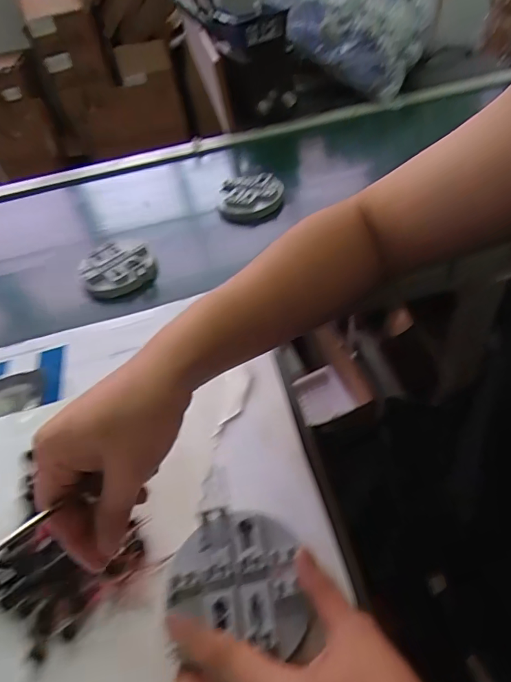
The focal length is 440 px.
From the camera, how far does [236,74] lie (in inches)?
31.35

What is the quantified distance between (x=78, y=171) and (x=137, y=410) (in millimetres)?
699

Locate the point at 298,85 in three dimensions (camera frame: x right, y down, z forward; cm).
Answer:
(8.8, -52.6, 88.2)

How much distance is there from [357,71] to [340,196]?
23.8 centimetres

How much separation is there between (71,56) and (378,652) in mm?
2559

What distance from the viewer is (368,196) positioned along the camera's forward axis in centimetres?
36.8

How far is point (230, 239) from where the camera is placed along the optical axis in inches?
41.14

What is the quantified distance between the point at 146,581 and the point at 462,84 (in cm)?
100.5

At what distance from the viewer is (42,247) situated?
0.91 meters

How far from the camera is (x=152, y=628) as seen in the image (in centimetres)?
32.3

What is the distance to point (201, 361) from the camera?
294mm

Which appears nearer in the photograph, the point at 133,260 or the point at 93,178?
the point at 133,260

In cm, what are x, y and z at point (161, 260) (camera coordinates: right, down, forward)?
(-21.5, -18.6, 101.9)

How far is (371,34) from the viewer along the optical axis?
2.671 feet

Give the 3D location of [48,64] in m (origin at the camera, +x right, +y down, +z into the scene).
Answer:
(-1.001, -1.339, 2.114)

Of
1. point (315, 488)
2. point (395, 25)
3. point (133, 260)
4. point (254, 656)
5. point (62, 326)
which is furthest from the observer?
point (62, 326)

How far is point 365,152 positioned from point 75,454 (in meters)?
0.83

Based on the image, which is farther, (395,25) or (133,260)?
(395,25)

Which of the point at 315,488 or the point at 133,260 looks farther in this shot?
the point at 133,260

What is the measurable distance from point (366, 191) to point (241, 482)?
0.27 meters

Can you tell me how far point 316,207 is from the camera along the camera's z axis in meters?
0.95

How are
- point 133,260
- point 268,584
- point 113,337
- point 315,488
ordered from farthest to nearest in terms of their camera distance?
point 133,260 → point 113,337 → point 315,488 → point 268,584

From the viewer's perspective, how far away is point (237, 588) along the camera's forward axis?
12.25 inches
